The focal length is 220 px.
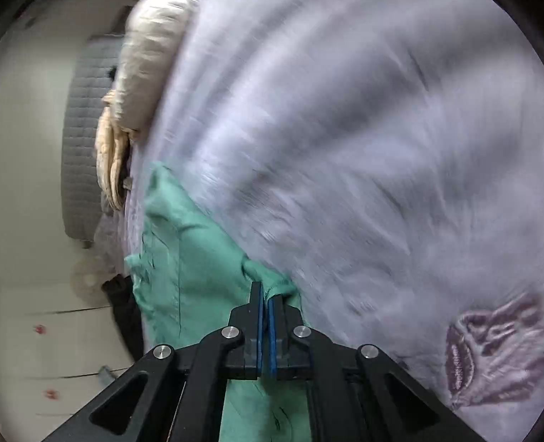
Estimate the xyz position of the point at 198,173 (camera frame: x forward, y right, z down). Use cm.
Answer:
(18.1, -6.2, -4.1)

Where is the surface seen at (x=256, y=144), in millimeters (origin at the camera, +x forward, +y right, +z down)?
(122, -9, -44)

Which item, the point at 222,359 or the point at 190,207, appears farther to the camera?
the point at 190,207

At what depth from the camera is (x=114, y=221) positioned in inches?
42.15

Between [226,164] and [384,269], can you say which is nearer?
[384,269]

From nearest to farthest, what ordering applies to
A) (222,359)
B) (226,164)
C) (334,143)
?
(222,359) → (334,143) → (226,164)

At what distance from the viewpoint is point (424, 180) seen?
5.8 centimetres

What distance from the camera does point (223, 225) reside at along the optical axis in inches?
5.94

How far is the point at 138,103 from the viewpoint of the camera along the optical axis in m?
0.325

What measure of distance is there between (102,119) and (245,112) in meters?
0.801

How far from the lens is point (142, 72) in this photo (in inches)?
10.50

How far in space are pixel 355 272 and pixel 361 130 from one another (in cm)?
5.5

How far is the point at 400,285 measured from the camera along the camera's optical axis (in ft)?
0.212

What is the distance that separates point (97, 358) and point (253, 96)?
8.062ft

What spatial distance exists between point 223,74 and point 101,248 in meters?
1.675

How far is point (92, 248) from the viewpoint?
1813 millimetres

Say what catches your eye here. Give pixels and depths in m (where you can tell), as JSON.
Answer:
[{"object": "jacket", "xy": [184, 254], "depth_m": 0.164}, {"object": "grey quilted headboard", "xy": [80, 133]}]

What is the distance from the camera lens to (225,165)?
0.483ft
